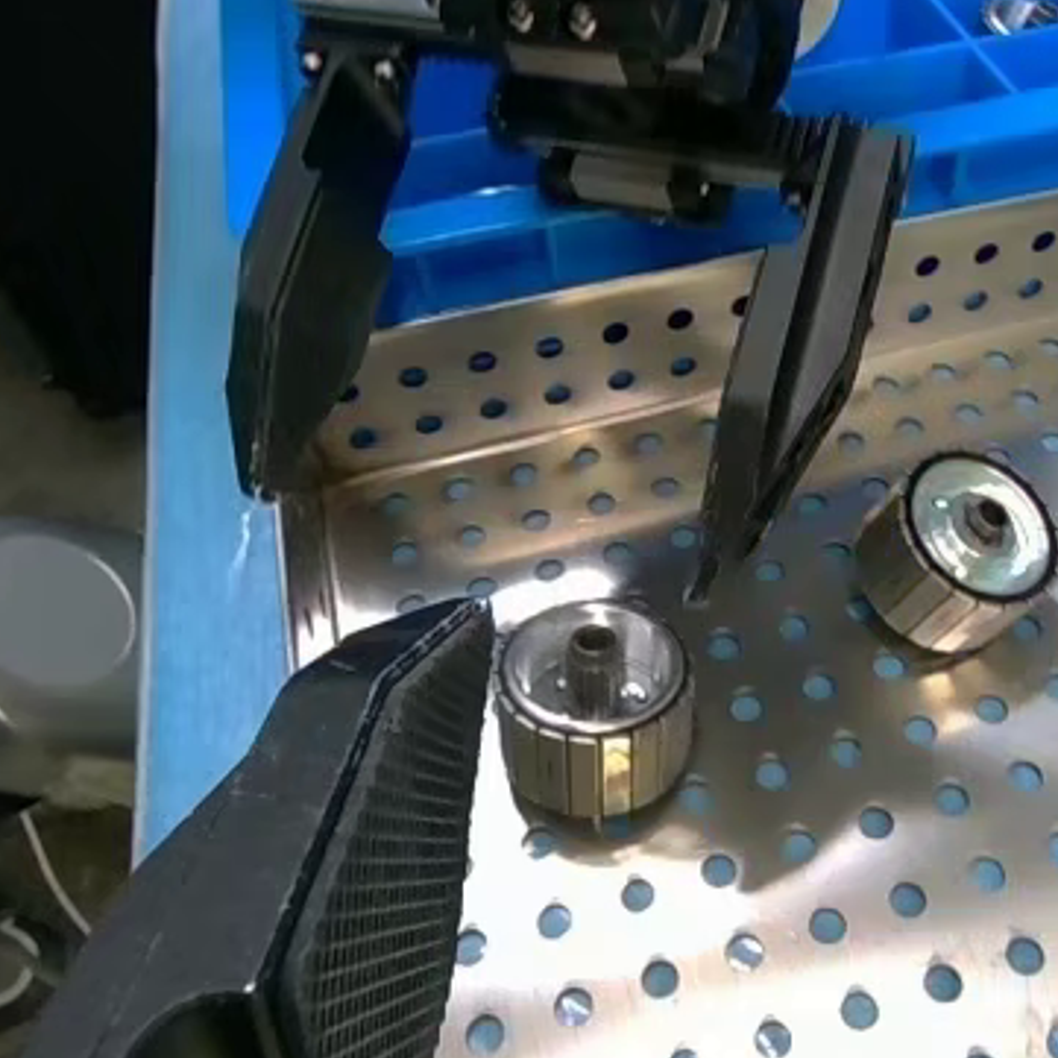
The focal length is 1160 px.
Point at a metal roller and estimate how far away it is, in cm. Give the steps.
Pixel: (962, 552)
Edge pixels: (887, 623), (1026, 484)
Size in the image = √((1026 − 887)² + (623 − 484)²) = 197 px
True size ≈ 3.8 cm
Depth = focal length × true size ÷ size in the image = 1160 × 3.8 ÷ 197 = 22.4 cm
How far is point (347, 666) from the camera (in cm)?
8.2
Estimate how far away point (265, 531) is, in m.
0.253
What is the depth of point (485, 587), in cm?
24.2
